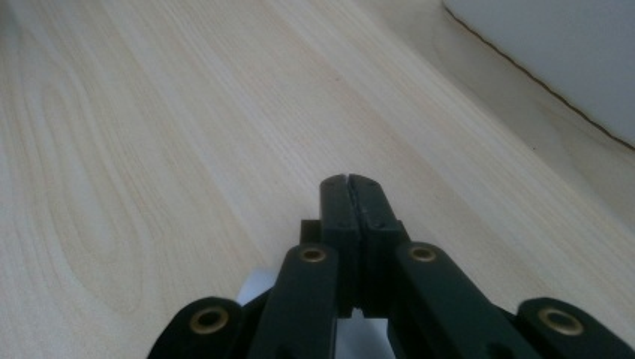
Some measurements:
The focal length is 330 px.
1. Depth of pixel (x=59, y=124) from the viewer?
Approximately 14.9 cm
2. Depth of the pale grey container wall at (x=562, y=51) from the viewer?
Approximately 14.5 cm
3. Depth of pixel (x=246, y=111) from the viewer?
Approximately 15.4 cm
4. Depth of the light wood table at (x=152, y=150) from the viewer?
Approximately 14.4 cm
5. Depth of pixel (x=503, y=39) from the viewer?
Approximately 16.5 cm
